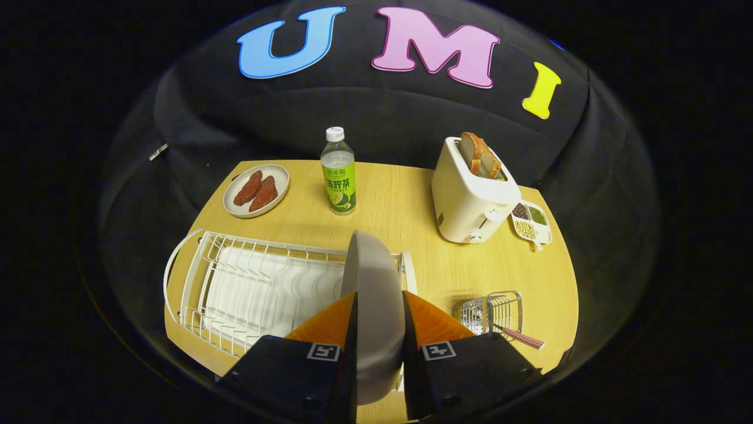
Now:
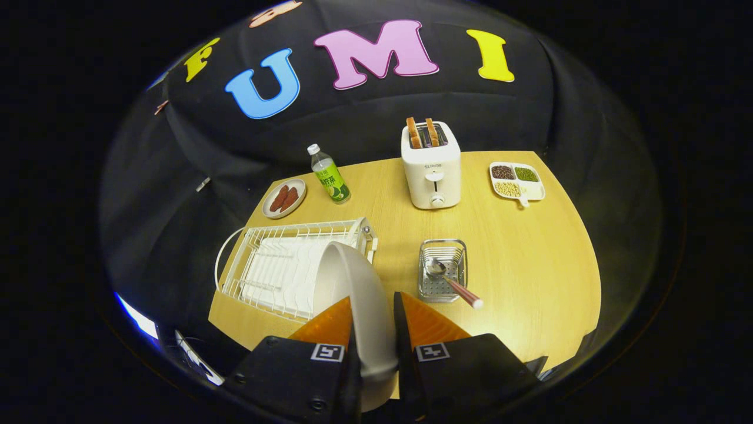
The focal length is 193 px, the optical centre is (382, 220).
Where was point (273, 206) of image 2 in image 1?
[239, 198]
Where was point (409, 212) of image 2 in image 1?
[434, 242]
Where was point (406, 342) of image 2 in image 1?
on the gripper
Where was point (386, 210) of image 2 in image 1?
[405, 235]
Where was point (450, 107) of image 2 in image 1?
[482, 126]
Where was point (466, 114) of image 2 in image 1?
[493, 138]
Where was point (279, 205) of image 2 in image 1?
[247, 198]
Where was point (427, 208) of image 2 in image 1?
[456, 242]
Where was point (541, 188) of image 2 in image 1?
[548, 232]
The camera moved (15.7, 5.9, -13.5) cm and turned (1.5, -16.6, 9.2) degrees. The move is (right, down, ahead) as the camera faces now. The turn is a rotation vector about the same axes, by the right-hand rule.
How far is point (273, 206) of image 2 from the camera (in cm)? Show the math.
Match in image 1: (239, 198)
Lens distortion: too large to triangulate
Depth by eye ≈ 62.9 cm
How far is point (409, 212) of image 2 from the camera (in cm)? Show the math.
Match in image 1: (434, 242)
Lens distortion: small
Corrected for the turn = (434, 242) rotated by (-1.5, 16.6, -9.2) degrees = (505, 236)
Parallax in x = 505 − 409 = 96 px
Pixels from centre = 505 − 382 = 123 px
Depth = (focal length × move right − pixels from centre × move ahead) / parallax = (193 × 15.7 − 123 × (-13.5)) / 96 = (3030.1 − (-1660.5)) / 96 = 4690.6 / 96 = 48.9 cm
